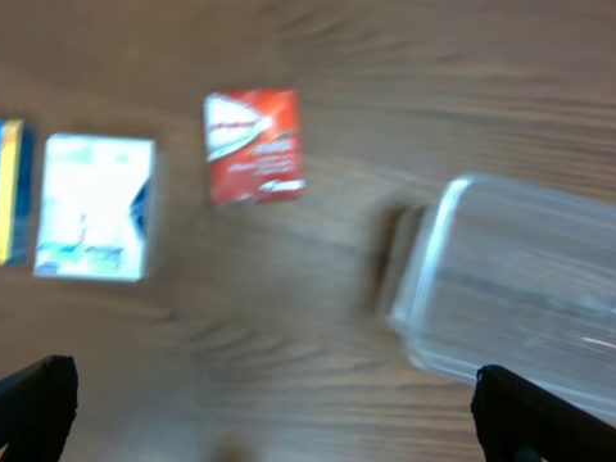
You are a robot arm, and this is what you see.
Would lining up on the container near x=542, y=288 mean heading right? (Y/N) Y.
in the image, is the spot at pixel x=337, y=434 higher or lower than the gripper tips Lower.
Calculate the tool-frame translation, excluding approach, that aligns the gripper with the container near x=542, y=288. Right by 23.6 cm; down by 13.2 cm.
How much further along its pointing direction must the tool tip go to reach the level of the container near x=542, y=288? 23.5 cm.
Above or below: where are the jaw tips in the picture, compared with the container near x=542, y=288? Below.
